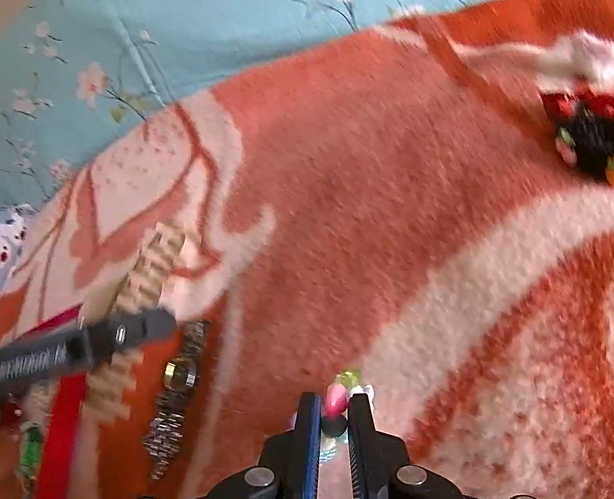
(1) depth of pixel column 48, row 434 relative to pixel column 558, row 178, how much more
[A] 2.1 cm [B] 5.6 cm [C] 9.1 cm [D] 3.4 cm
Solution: [D]
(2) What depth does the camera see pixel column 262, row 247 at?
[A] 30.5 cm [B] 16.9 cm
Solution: [A]
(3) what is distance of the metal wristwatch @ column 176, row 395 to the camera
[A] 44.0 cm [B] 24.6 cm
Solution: [B]
